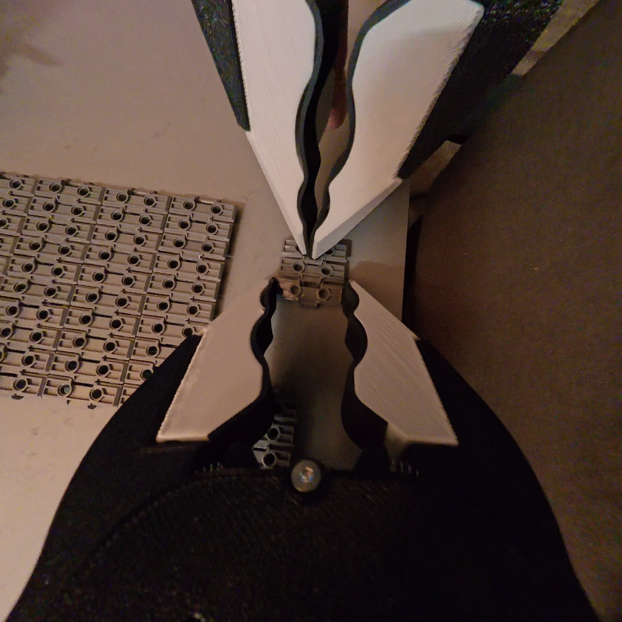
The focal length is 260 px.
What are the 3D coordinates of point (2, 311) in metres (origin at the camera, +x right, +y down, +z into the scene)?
(-0.163, 0.000, 0.138)

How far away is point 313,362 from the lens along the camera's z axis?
14.7 centimetres

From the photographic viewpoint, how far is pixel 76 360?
0.135 meters

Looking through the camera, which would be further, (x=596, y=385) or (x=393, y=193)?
(x=393, y=193)

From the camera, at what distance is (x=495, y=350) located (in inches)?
4.98

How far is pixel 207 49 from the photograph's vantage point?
0.180 metres

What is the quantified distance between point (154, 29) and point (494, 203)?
0.252m

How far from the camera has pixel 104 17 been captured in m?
0.181

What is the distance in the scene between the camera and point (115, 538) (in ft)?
0.144

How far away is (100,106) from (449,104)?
21.4 cm

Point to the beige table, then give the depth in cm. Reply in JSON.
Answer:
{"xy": [118, 101], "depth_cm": 17.1}

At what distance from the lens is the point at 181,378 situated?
78mm

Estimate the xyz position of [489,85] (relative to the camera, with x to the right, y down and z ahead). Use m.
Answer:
(0.045, -0.058, 0.067)

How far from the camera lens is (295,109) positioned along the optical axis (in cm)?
8.5

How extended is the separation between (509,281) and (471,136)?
0.342 feet

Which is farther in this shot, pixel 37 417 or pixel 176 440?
pixel 37 417

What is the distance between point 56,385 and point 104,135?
0.153 m

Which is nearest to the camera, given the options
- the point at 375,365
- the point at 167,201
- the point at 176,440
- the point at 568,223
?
the point at 176,440

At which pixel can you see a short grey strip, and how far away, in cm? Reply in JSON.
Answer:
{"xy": [274, 444], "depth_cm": 13.3}
